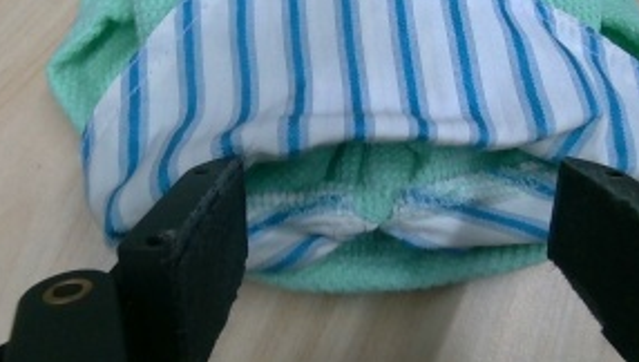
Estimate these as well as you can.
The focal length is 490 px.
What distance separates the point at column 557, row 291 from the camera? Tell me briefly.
The range from the camera to the point at column 557, row 291 is 13.3 cm.
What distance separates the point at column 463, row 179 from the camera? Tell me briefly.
The range from the camera to the point at column 463, row 179 is 11.2 cm.
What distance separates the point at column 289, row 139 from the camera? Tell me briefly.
The range from the camera to the point at column 289, row 139 is 9.9 cm.
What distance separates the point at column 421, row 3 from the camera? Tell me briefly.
The range from the camera to the point at column 421, row 3 is 11.3 cm.
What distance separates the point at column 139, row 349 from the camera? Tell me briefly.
The range from the camera to the point at column 139, row 349 is 7.2 cm.
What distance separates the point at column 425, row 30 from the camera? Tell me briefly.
The range from the camera to the point at column 425, row 30 is 11.0 cm.
